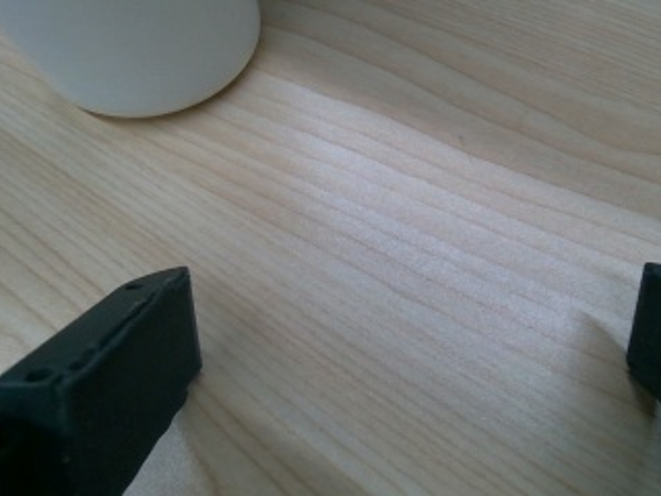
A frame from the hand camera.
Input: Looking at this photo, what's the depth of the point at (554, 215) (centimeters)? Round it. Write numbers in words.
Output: Eleven centimetres
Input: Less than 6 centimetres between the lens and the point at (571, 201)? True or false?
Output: False
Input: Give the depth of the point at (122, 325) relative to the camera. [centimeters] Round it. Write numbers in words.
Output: Seven centimetres
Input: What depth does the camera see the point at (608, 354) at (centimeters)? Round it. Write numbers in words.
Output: Ten centimetres
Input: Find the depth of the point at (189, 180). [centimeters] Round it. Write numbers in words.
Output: Thirteen centimetres
